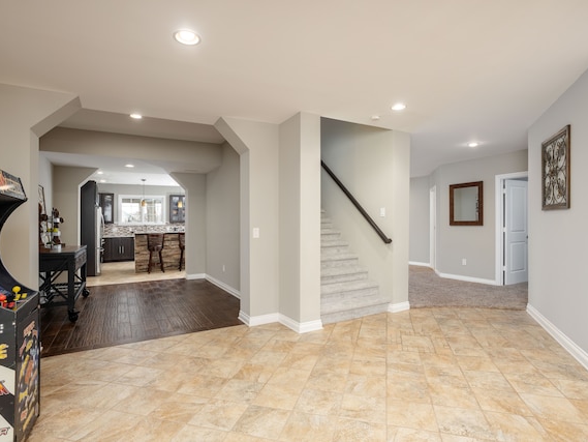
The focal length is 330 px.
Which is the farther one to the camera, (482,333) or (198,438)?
(482,333)

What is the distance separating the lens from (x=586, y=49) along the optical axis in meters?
2.36

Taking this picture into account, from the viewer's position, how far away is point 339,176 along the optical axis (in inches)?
208

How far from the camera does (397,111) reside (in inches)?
143

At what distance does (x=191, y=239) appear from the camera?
22.4 feet

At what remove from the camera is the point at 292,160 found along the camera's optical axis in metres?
3.72

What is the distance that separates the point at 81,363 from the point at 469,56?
3947 mm

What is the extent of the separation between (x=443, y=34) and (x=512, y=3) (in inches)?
15.1

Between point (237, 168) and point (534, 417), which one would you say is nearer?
point (534, 417)

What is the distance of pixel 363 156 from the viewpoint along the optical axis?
4.79m

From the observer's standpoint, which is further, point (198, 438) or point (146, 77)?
point (146, 77)

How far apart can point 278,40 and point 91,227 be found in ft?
21.1

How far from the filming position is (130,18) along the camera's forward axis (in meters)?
1.94

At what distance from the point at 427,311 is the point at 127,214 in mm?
9306

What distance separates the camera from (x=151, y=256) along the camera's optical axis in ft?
24.2

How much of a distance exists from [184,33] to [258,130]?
1805mm

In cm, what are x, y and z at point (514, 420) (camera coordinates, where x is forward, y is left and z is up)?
(204, -134, -122)

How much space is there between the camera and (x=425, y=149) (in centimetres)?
562

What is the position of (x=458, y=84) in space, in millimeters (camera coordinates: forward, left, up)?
(2936, -1446, 1201)

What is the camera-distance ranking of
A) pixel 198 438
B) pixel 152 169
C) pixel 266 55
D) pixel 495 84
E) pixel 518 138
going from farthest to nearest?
pixel 152 169
pixel 518 138
pixel 495 84
pixel 266 55
pixel 198 438

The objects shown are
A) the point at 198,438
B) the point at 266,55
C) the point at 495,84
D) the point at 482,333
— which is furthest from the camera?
the point at 482,333

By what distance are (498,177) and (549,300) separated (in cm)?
310

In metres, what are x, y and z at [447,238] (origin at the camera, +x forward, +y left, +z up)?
(7.01, -3.23, -0.37)
